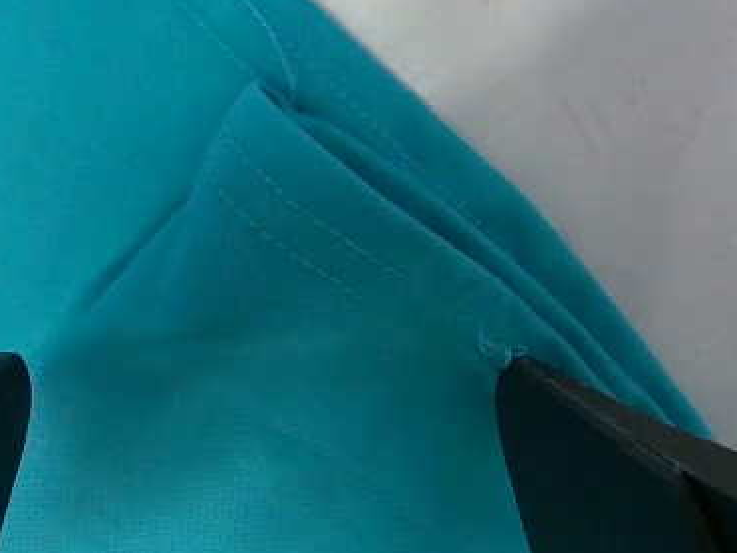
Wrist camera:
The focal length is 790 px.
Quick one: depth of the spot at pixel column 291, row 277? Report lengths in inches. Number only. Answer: 5.9
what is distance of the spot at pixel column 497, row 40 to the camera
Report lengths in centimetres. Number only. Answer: 14.7
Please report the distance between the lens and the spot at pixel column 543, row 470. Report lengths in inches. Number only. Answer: 5.0
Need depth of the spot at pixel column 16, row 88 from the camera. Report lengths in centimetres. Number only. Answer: 15.3
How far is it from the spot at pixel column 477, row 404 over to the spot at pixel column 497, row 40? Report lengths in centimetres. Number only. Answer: 6.8
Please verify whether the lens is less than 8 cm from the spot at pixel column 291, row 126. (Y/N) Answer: N.
